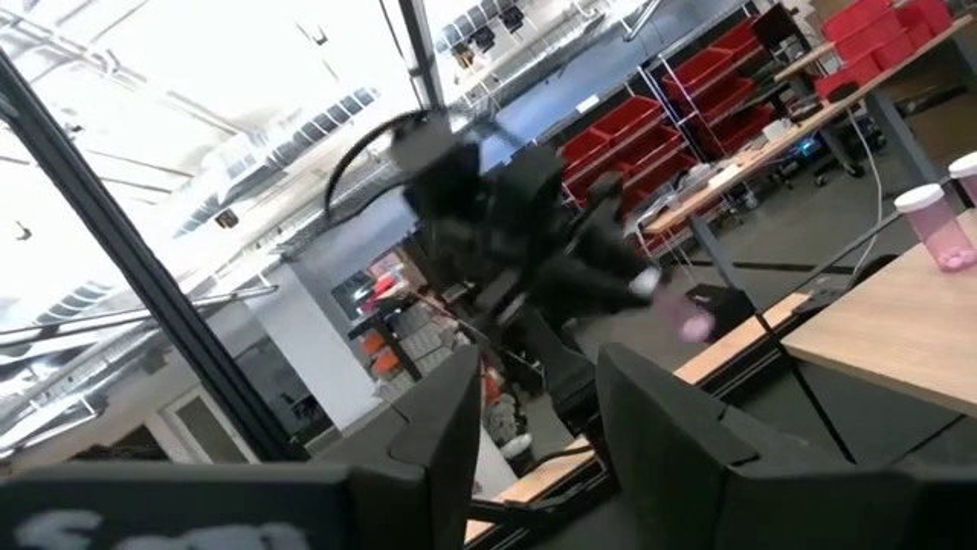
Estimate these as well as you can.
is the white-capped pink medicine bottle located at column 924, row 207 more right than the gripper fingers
Yes

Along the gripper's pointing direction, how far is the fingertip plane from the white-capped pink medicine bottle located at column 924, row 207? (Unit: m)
0.255 m

